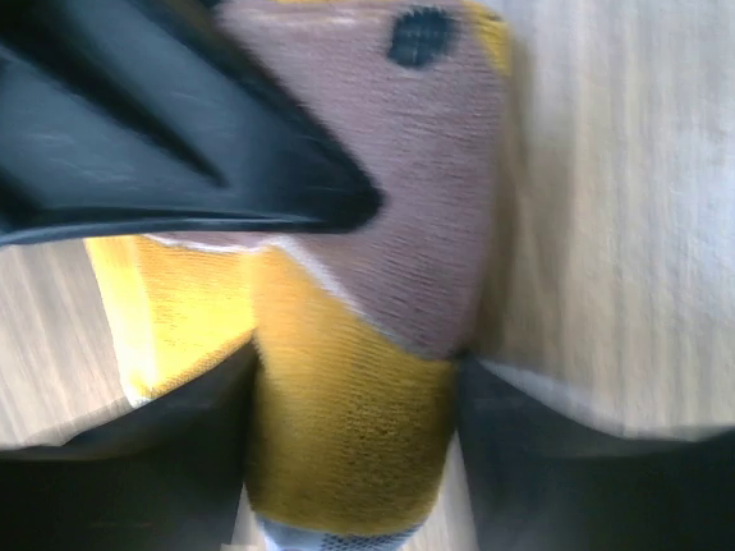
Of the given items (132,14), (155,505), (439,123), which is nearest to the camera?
(155,505)

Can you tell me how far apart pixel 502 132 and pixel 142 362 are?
0.146 m

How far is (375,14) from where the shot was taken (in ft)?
0.347

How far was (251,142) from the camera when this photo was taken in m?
0.105

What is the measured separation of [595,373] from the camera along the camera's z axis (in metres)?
0.137

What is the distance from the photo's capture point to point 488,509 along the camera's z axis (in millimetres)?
71

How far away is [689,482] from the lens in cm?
3.2

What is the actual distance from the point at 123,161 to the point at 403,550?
0.541 feet

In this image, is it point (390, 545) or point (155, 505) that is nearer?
point (155, 505)

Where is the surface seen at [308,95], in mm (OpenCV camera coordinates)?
(-13, -38, 107)

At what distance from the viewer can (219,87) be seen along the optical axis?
9.9 centimetres

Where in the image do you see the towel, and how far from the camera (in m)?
(423, 162), 0.111 m

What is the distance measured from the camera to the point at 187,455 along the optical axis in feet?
0.237

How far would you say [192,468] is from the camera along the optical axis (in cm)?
7.4

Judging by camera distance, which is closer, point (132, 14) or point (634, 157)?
point (132, 14)

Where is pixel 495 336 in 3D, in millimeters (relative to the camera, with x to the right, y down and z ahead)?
(37, 18, 145)

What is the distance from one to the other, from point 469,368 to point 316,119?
0.063m

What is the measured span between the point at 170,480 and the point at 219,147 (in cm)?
6.7
